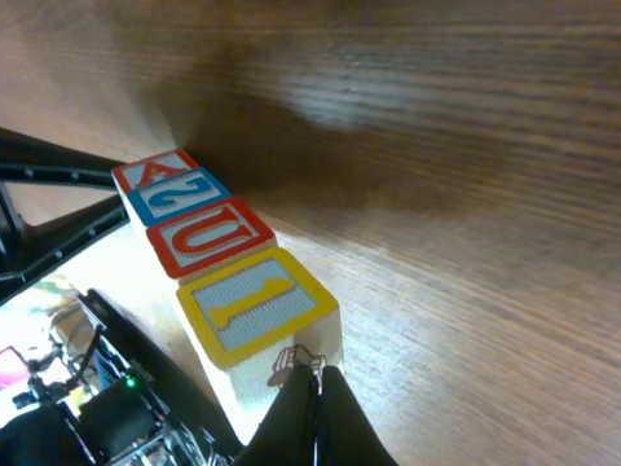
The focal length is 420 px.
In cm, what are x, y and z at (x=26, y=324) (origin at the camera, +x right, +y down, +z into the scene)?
(-153.6, 49.3, 226.1)

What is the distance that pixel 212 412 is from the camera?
15.07 inches

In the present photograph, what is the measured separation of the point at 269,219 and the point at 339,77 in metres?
0.07

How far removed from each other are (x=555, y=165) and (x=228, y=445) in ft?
1.22

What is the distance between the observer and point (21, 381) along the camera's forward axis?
2.08 metres

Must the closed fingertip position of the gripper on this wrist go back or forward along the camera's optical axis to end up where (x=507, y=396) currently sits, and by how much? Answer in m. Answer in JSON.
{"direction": "forward", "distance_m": 0.019}

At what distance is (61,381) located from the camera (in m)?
1.90

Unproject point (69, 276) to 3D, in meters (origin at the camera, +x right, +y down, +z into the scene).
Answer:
(-0.380, 0.068, 0.659)

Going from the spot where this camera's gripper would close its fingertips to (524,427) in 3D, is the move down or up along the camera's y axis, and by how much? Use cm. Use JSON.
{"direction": "down", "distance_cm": 1.9}

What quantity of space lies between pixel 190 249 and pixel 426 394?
0.09 m

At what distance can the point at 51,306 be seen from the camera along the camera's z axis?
2.29 metres

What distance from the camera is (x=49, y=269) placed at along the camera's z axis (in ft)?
0.56

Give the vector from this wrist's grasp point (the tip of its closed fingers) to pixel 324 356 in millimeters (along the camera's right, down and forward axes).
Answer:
(3, -6, 3)

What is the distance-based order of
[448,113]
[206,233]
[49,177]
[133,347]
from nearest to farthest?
[448,113], [206,233], [49,177], [133,347]

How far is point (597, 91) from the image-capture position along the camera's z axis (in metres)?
0.07

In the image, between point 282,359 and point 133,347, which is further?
point 133,347

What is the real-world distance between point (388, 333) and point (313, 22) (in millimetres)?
95

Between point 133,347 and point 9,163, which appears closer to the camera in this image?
point 9,163

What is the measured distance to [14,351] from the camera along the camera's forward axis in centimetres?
212.5

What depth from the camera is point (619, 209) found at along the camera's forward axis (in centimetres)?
7.3

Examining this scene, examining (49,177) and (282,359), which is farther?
(49,177)

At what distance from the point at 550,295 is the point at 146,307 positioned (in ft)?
1.16

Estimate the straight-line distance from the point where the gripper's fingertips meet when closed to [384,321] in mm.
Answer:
49

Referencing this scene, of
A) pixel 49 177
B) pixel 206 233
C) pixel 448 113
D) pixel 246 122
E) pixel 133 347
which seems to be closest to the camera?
pixel 448 113

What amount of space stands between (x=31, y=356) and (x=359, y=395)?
2.54 m

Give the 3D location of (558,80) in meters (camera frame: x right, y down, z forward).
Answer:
(0.042, -0.026, 0.070)

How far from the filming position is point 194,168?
0.16 meters
